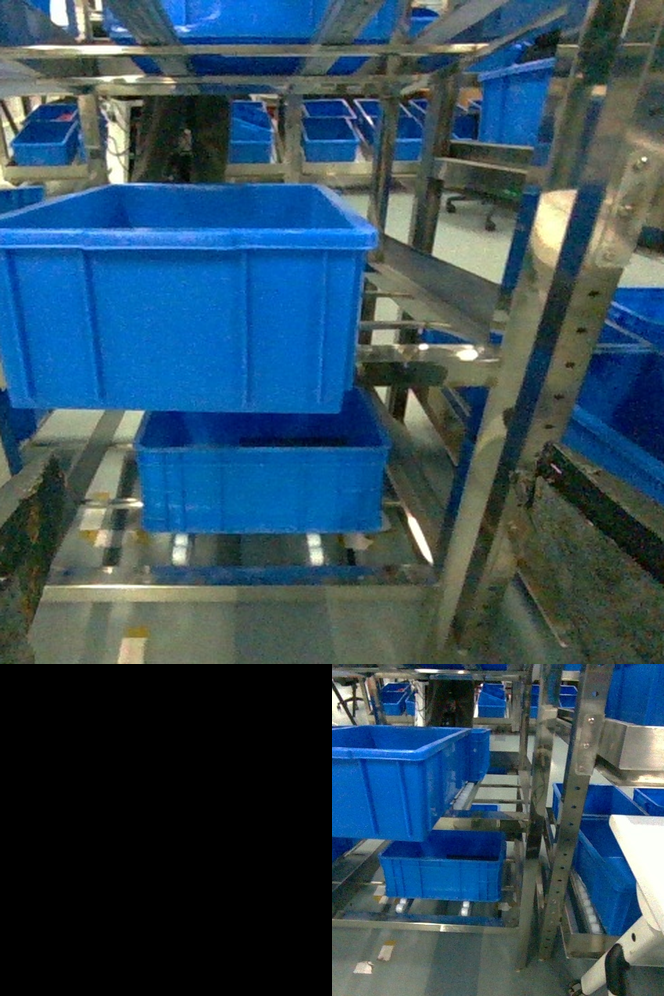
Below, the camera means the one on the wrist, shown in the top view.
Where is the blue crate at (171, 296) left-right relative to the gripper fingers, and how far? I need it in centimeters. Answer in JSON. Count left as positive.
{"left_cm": 7.5}
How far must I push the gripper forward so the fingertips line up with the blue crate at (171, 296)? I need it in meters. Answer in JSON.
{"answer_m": 0.353}
